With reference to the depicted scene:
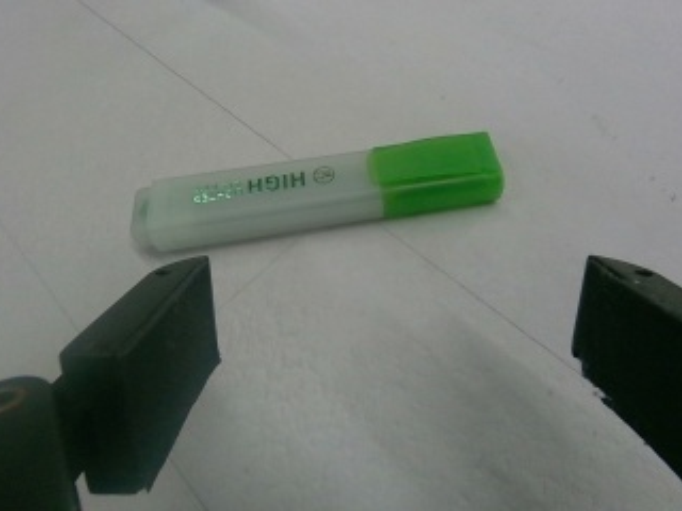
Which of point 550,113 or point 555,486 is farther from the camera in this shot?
point 550,113

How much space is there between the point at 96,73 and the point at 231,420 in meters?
0.175

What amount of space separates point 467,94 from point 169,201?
0.120 metres

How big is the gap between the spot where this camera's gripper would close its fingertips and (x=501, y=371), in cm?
4.5

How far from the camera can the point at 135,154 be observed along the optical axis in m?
0.185

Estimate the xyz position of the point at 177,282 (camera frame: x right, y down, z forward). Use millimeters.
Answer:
(-30, 5, 85)

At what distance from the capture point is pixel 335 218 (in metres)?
0.151

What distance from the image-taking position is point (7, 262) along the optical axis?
0.165m

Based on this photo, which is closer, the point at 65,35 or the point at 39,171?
the point at 39,171

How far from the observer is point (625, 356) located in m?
0.080

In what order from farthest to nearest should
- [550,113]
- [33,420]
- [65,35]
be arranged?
[65,35] → [550,113] → [33,420]

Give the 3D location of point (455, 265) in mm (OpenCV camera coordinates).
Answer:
(36, 3, 146)

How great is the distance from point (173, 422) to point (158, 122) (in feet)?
0.487

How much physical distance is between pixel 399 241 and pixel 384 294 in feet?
0.065

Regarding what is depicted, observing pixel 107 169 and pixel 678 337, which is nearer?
pixel 678 337

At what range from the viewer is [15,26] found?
0.792ft

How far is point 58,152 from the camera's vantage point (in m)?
0.190

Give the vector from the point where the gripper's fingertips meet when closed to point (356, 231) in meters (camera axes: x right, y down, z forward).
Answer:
(-0.006, -0.015, 0.044)

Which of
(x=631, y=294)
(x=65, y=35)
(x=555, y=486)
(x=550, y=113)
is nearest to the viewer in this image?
(x=631, y=294)

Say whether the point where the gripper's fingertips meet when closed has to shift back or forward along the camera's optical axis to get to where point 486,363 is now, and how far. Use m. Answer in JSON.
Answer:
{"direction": "forward", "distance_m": 0.018}

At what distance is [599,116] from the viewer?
17.1 cm

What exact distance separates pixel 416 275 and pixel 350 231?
0.027 meters

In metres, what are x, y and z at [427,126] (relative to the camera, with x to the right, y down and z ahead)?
(0.033, -0.050, 0.177)

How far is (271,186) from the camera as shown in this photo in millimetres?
151

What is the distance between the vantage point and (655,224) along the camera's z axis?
0.480 feet

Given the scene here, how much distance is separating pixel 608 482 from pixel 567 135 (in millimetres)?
116

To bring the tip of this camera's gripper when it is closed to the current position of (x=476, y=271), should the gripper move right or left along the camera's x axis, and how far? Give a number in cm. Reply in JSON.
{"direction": "right", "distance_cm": 3.1}
